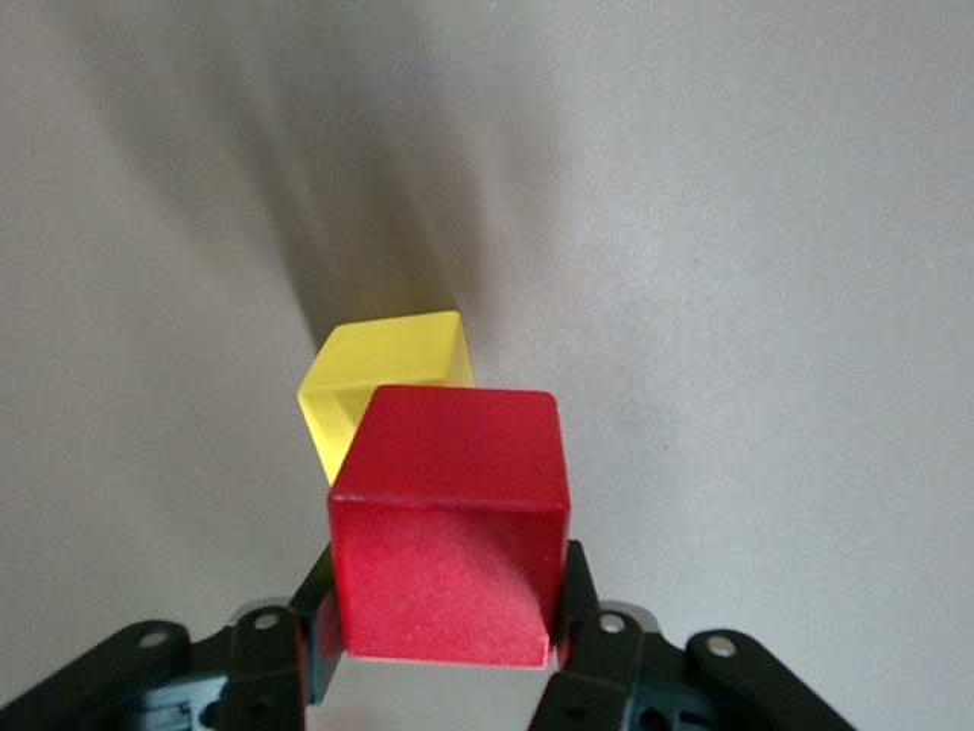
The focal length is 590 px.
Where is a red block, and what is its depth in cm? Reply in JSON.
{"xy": [448, 501], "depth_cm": 11.8}
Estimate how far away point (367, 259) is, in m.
0.21
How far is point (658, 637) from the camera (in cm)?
11.4
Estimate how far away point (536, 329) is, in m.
0.23
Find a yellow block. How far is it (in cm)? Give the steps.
Pixel: (417, 349)
Opposite edges: (307, 423), (461, 318)
Size in the image = √((461 − 307)² + (423 − 318)²) = 186 px
Physical size ≈ 6.6 cm
Depth = focal length × physical size ÷ size in the image = 590 × 6.6 ÷ 186 = 20.9 cm
